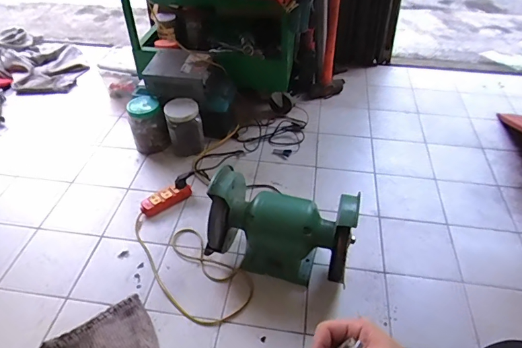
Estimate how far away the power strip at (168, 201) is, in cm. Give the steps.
Edges: (141, 211), (190, 185)
True size ≈ 17.2 cm
Size in the image = √((190 - 141)² + (211 - 185)²) = 55 px
Focal length ≈ 400 px
Distance from the camera = focal length × true size / size in the image = 400 × 17.2 / 55 = 125.1 cm
